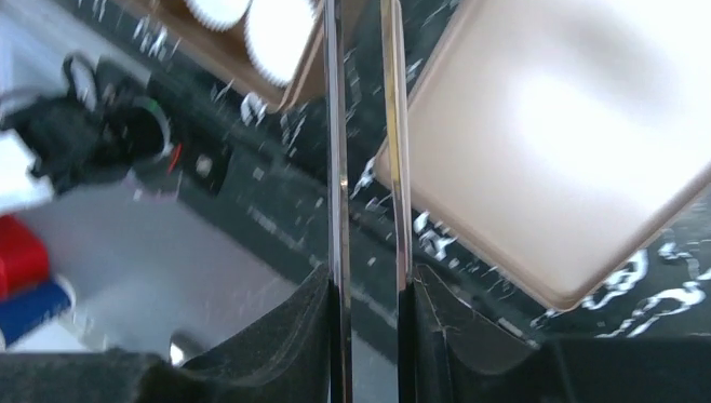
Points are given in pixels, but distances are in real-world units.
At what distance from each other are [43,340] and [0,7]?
58.1 centimetres

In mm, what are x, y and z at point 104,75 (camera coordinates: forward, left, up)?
(557, 291, 146)

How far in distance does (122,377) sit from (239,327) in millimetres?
613

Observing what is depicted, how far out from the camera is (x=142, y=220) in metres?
0.63

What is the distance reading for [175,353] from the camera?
714 mm

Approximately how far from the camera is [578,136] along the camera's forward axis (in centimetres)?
32.3

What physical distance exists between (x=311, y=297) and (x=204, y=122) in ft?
1.44

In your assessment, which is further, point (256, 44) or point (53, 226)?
point (53, 226)

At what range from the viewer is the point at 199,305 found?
2.095ft

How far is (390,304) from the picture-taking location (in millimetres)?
470

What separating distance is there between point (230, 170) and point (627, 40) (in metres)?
0.39

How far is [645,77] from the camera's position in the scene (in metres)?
0.29

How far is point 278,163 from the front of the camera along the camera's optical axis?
476 millimetres

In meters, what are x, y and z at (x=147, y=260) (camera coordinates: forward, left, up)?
(0.663, 0.288, -0.083)

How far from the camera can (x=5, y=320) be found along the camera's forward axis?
0.70m

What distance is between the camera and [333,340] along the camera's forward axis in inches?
4.63

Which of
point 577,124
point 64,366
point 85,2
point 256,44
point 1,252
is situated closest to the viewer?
point 64,366

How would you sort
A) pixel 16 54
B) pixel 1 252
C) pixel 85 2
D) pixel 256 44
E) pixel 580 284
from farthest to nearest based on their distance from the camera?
1. pixel 1 252
2. pixel 16 54
3. pixel 85 2
4. pixel 256 44
5. pixel 580 284

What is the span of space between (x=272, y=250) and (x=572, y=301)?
1.018ft

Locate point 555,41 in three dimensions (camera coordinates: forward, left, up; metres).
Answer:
(0.309, -0.135, 0.108)

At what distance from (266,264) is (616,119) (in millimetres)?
384

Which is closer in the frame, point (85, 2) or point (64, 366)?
point (64, 366)
